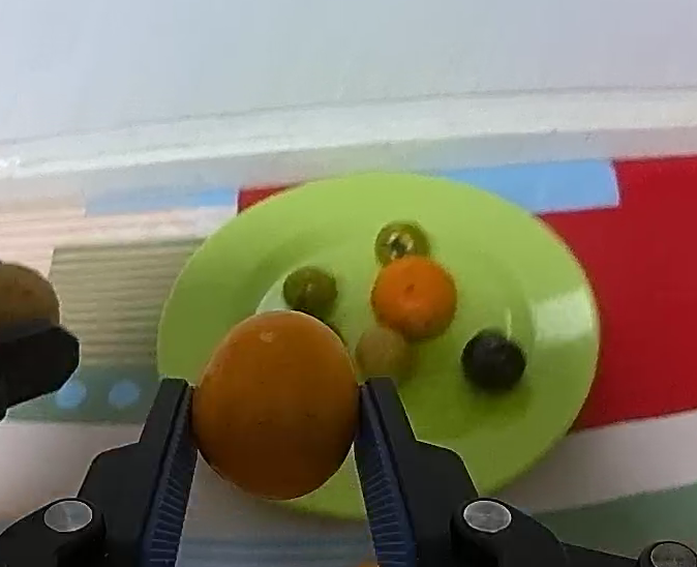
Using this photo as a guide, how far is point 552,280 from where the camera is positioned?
32.4 cm

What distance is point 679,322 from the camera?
0.316m

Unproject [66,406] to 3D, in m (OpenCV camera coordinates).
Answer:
(-0.145, 0.067, 0.306)

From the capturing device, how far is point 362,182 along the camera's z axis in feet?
1.262

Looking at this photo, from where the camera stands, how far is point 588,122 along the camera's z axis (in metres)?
0.376

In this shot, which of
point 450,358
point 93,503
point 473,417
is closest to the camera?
point 93,503

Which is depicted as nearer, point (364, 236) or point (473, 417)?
point (473, 417)

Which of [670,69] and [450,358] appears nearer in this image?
[450,358]

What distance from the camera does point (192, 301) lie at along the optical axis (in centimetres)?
33.0

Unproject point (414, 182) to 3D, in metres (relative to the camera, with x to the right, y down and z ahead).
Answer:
(0.040, -0.060, 0.381)

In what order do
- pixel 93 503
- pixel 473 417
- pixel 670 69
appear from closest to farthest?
pixel 93 503, pixel 473 417, pixel 670 69

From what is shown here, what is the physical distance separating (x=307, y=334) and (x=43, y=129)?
34.6cm

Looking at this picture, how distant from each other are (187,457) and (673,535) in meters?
0.229

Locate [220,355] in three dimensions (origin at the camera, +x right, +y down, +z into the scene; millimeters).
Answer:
(-23, 13, 114)

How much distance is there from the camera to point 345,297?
342 mm

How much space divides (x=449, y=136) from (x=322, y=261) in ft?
0.362

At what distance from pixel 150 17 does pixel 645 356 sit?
329 millimetres

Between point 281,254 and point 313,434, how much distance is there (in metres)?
0.257

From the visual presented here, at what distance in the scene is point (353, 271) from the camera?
0.353 metres

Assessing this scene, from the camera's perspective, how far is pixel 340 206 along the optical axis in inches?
14.84

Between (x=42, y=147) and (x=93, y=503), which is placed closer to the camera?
(x=93, y=503)

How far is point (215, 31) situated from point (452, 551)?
328mm

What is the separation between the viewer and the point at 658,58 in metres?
0.356
